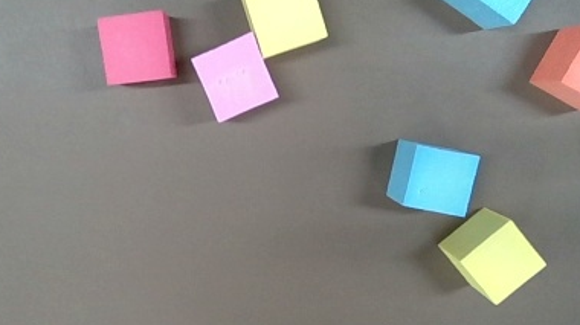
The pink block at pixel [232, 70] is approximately 56 mm in width.
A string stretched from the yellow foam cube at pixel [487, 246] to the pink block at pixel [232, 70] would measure 295 mm.
